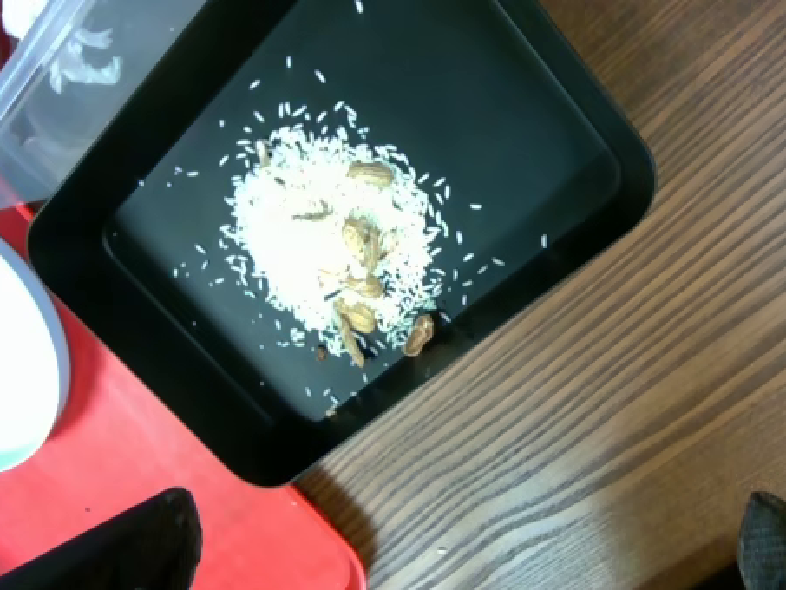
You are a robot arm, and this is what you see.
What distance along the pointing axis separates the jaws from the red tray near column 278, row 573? Looks like 200 millimeters.
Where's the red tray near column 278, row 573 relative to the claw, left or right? Left, as far as I can tell.
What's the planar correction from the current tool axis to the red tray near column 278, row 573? You'd move 131 millimeters to the left and 251 millimeters down.
